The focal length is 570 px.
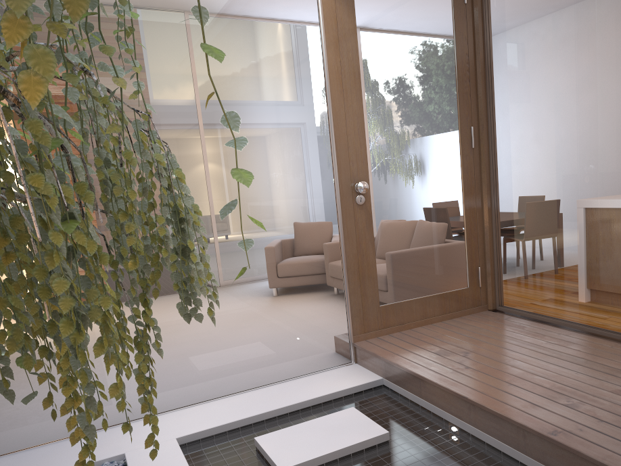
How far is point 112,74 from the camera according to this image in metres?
1.06

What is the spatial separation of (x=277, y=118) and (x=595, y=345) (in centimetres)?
223

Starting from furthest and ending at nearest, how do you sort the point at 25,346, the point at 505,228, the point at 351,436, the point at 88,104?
the point at 505,228
the point at 351,436
the point at 88,104
the point at 25,346

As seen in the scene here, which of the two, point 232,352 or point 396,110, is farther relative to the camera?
point 396,110

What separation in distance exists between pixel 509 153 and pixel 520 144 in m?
0.14

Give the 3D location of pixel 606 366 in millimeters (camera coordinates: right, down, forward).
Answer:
(1449, 658, 2533)

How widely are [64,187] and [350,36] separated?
299cm

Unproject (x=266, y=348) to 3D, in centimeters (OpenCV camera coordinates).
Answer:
(-24, 68, 347)

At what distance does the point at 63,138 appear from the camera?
0.90m

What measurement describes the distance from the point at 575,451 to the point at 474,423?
25.7 inches

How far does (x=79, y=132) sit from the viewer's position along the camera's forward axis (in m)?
1.25

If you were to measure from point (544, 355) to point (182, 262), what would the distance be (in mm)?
2238

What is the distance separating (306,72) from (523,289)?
1972 millimetres

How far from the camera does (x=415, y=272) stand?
379 centimetres

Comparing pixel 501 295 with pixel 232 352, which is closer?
pixel 232 352

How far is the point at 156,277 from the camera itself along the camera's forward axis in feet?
4.67

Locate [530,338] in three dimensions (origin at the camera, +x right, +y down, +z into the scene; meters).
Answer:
(1.29, 0.63, 3.17)

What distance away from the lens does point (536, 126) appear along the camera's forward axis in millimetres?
3427

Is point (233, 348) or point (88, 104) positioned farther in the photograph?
point (233, 348)

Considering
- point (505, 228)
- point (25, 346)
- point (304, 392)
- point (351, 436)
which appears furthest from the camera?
point (505, 228)

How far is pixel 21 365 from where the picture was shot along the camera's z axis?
3.93ft

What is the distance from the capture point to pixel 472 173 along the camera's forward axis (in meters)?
3.90

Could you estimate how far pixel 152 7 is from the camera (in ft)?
10.6
